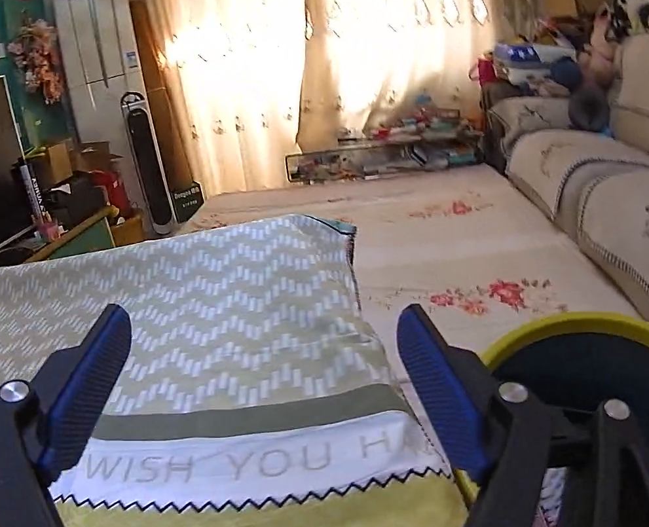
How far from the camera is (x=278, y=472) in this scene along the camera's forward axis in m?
0.193

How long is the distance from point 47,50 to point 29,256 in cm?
140.8

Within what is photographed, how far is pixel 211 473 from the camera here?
0.193 meters

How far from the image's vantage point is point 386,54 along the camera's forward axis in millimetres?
2488

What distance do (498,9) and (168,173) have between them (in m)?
2.635

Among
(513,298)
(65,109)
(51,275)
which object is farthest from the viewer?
(65,109)

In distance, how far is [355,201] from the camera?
214.7cm

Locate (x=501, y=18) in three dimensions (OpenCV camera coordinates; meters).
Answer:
(1.328, -1.638, 2.251)

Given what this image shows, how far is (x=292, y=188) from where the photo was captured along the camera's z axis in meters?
2.595

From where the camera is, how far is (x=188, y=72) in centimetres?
258.1

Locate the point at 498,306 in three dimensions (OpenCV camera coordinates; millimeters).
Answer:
(525, 142, 1135)

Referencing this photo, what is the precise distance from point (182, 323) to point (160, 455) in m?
0.138

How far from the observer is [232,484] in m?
0.187

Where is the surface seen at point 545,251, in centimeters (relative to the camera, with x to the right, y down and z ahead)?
(83.1, -1.9, 135.0)

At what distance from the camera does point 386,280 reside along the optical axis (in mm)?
1381

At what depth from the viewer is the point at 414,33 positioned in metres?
2.396

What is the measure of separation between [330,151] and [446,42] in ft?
3.763

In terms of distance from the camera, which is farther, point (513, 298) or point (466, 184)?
point (466, 184)

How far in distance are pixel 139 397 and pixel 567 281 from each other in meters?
1.294

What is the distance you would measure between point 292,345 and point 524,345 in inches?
7.98

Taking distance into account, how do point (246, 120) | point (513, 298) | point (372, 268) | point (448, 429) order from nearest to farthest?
point (448, 429) < point (513, 298) < point (372, 268) < point (246, 120)

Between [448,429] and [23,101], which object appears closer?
[448,429]

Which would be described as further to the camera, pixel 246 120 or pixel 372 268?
pixel 246 120
